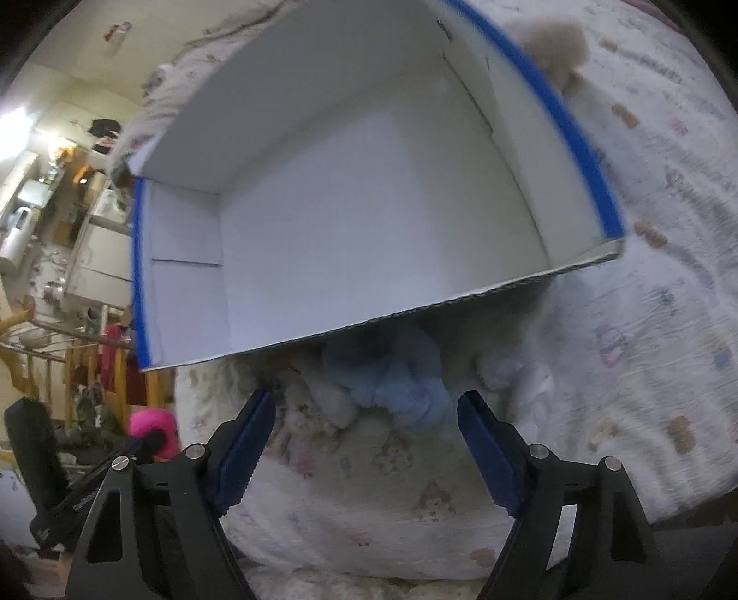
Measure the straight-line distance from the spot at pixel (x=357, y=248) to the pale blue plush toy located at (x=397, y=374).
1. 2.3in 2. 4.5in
2
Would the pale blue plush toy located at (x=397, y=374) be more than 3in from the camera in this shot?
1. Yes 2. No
1
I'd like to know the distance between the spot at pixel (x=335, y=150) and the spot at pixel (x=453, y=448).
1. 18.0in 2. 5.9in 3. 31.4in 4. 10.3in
4
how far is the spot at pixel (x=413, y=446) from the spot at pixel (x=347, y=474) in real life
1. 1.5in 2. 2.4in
2
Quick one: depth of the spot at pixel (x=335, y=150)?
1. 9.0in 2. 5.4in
1
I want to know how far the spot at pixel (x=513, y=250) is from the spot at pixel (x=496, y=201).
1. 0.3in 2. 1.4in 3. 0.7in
2
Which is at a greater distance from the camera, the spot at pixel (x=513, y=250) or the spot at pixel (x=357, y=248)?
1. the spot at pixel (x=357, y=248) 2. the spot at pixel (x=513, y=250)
1
